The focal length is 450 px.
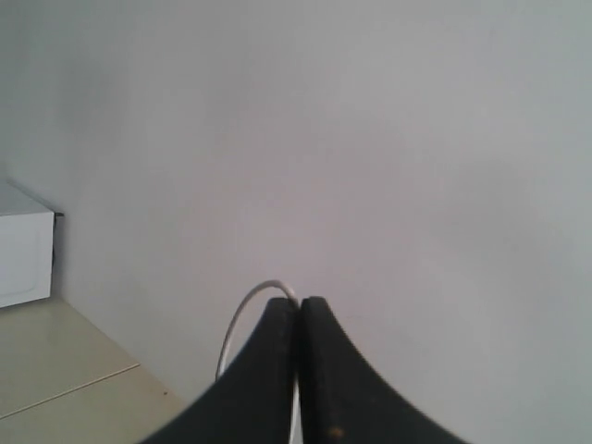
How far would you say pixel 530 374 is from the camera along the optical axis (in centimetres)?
51.7

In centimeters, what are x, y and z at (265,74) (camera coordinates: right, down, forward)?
(-4.5, -20.4, 72.0)

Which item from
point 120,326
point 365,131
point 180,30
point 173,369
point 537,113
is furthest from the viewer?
point 120,326

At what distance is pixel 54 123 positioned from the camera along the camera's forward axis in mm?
1215

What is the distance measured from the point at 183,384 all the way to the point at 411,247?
622mm

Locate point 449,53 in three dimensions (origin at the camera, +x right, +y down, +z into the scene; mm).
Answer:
(181, -176, 536)

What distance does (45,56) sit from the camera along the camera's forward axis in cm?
120.4

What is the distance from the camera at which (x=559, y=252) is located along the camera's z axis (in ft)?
1.593

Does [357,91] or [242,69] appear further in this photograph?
[242,69]

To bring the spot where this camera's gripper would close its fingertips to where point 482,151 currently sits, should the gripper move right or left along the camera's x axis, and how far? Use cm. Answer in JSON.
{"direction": "right", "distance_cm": 21.5}

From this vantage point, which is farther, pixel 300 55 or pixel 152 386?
pixel 152 386

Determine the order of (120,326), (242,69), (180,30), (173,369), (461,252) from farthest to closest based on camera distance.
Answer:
(120,326) → (173,369) → (180,30) → (242,69) → (461,252)

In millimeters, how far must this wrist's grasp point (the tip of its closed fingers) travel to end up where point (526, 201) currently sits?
458

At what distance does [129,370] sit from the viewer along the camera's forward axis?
104.5cm

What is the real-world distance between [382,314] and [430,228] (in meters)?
0.144

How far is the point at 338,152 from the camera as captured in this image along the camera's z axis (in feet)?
2.128

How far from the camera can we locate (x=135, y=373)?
3.414ft

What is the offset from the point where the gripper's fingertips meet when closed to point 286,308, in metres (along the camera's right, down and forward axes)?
(-0.001, -0.007, -0.012)

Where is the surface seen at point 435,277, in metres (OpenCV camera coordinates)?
(0.177, 0.092, 0.576)

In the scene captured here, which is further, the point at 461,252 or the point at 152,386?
the point at 152,386

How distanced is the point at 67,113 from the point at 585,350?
3.842 ft

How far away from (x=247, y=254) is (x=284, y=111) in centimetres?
25.7

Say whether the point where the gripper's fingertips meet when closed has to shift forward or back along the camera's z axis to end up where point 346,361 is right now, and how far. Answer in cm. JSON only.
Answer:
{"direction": "back", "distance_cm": 3.5}

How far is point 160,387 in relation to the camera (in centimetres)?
100.5

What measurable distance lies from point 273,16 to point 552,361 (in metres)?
0.588

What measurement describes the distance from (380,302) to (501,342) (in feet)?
0.517

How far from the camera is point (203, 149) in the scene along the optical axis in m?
0.839
